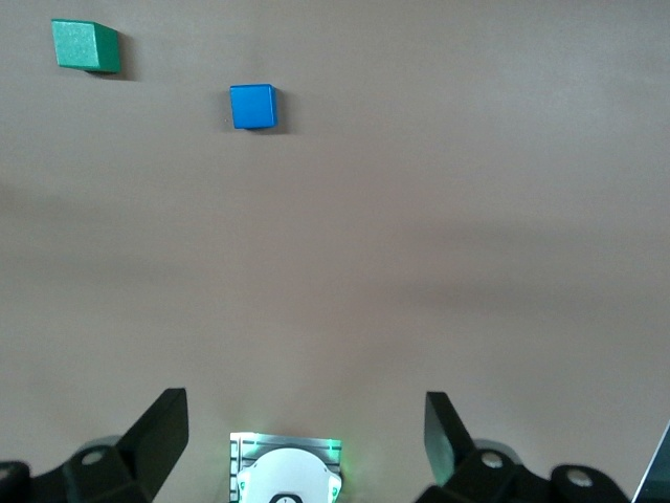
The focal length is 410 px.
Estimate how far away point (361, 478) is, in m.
0.748
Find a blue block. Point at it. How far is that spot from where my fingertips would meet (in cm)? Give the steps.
Where the fingertips would meet: pixel (311, 400), depth ≈ 16.4 cm
Blue block: pixel (252, 100), depth ≈ 48.6 cm
Ahead = object depth − fingertip depth = 48.6 − 16.4 = 32.2 cm
Right of the fingertips ≈ -9.1 cm
Down from the fingertips ≈ -24.4 cm
Straight-line distance = √(ahead² + right² + down²) = √(32.2² + (-9.1)² + (-24.4)²) = 41.4 cm
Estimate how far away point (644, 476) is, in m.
0.755
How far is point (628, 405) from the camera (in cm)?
70.1
